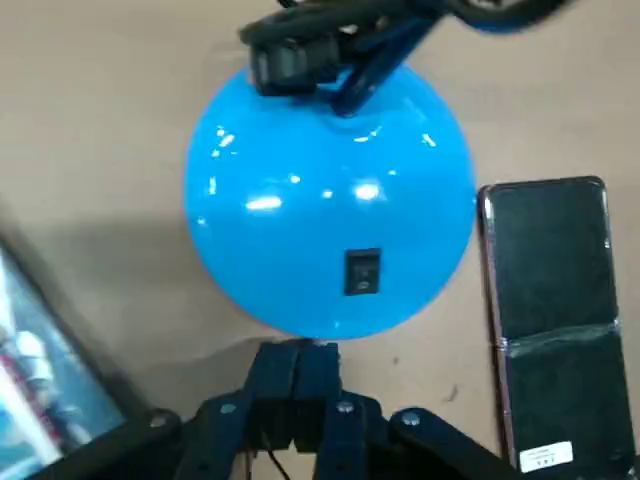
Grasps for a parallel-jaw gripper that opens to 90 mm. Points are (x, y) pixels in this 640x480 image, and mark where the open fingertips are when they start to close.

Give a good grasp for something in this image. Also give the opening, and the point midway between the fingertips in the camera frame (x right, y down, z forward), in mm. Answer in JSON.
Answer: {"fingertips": [[309, 270], [390, 266]], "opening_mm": 37, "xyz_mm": [12, 11, 174]}

